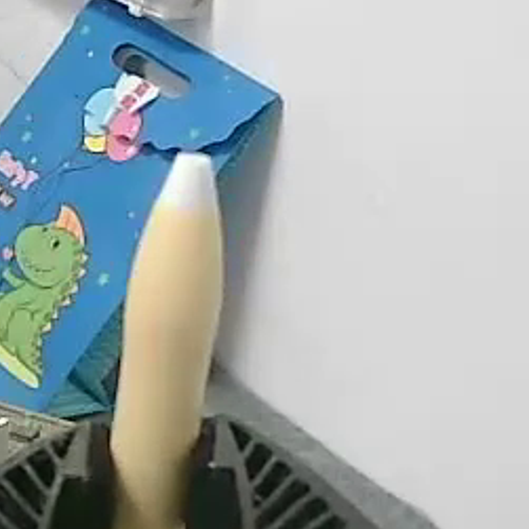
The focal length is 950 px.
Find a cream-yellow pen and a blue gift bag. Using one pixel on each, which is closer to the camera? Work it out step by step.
Cream-yellow pen: at (154, 327), depth ≈ 11.6 cm
Blue gift bag: at (79, 207), depth ≈ 63.6 cm
Comparison: 11.6 < 63.6
Answer: cream-yellow pen
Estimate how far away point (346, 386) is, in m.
0.61
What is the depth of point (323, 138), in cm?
57.3
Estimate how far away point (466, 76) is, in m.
0.49
